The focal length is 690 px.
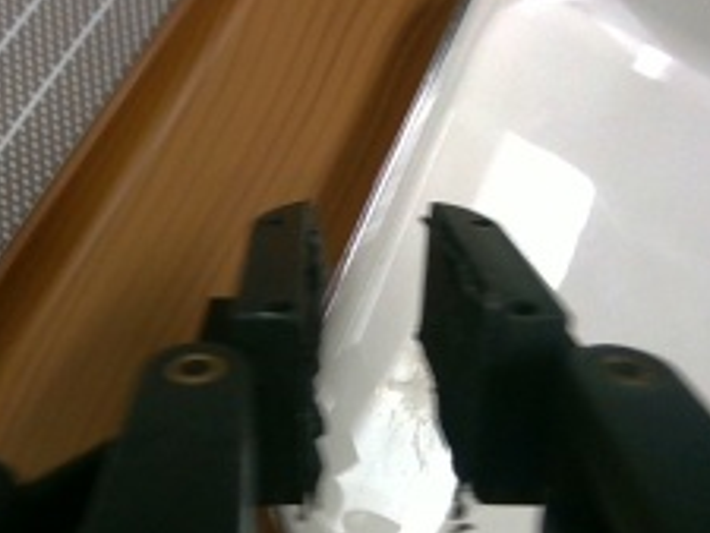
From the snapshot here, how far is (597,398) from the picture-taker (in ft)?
0.219

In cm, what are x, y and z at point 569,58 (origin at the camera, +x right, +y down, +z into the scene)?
(5.1, -5.0, 16.6)

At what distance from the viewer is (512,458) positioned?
0.249 feet

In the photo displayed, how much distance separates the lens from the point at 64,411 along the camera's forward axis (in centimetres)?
12.6

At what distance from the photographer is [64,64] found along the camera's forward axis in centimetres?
14.1

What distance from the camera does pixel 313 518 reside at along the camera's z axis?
0.133 meters

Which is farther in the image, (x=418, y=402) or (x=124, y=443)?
(x=418, y=402)

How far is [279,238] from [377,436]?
2.35 inches

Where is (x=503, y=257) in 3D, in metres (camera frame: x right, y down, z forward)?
(0.019, -0.001, 0.088)

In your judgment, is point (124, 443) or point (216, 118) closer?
point (124, 443)

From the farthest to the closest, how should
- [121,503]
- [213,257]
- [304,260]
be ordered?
[213,257] → [304,260] → [121,503]

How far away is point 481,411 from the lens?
0.245 ft

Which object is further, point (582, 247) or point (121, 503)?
point (582, 247)

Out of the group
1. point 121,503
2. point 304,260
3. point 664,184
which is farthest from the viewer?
point 664,184

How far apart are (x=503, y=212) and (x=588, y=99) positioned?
0.123 ft

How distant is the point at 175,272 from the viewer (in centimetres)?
13.6

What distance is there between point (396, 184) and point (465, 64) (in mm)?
34

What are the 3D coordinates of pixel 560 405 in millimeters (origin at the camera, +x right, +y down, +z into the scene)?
(21, 14, 73)

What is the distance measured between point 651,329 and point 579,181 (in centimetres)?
3.7

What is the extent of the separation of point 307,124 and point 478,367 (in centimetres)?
8.7

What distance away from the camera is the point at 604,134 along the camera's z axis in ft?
0.541

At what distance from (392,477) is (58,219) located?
0.270ft

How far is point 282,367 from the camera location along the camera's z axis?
3.06 inches
